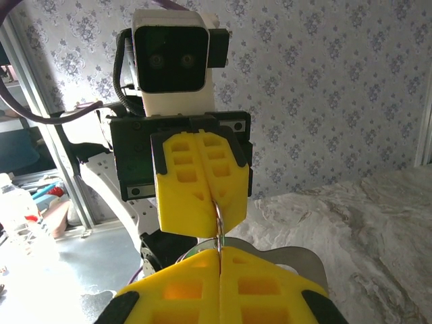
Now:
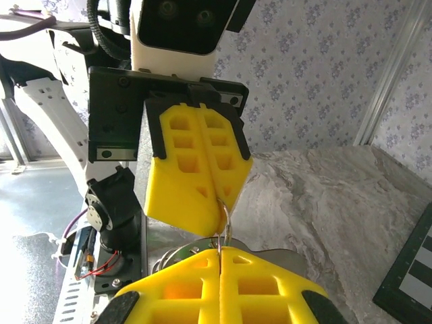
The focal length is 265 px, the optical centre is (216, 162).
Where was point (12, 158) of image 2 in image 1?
[81, 224]
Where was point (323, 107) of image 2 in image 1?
[368, 132]
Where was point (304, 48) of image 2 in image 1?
[333, 80]
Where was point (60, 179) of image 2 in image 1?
[120, 239]
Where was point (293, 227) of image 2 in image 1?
[357, 264]
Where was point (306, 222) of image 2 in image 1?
[373, 258]
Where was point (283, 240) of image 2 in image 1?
[349, 280]
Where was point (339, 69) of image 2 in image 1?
[376, 92]
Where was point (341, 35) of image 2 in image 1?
[369, 60]
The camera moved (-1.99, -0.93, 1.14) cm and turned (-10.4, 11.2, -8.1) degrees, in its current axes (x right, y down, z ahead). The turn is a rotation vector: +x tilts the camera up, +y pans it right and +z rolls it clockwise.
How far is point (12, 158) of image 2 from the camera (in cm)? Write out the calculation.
In image 1: (81, 224)
Lens distortion: small
Without the rotation = (81, 224) rotated by (10.4, -11.2, 8.1) degrees = (6, 154)
Parallax in x = 6 - 12 = -6 px, too small to triangulate
Depth by eye ≈ 66.0 cm
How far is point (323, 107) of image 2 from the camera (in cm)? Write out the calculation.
In image 1: (368, 132)
Lens distortion: small
Without the rotation = (368, 132) rotated by (10.4, -11.2, 8.1) degrees = (314, 104)
Parallax in x = 314 - 323 = -9 px, too small to triangulate
Depth by eye ≈ 80.1 cm
